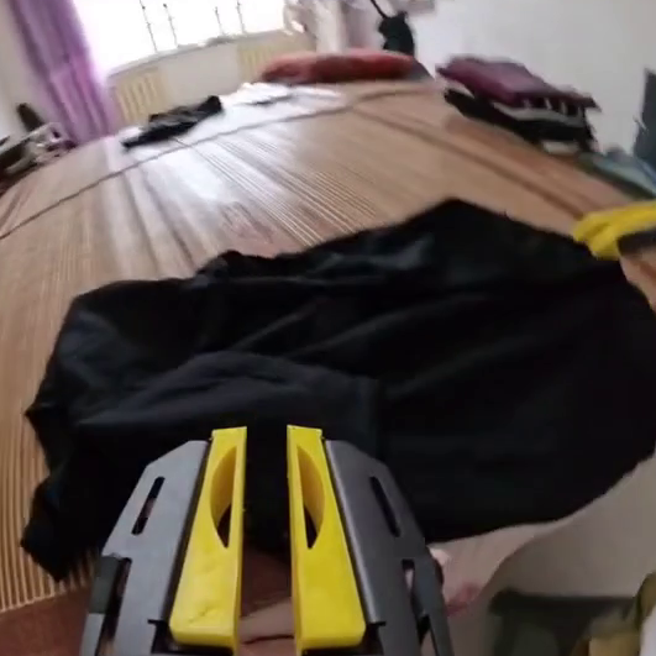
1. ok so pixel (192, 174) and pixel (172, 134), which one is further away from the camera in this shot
Pixel (172, 134).
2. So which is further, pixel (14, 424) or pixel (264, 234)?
Pixel (264, 234).
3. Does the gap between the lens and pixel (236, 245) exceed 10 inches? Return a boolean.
True
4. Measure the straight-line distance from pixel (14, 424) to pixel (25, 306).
11.1 inches.
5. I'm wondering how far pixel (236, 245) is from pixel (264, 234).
1.9 inches.
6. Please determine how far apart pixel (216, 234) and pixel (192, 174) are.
13.3 inches.
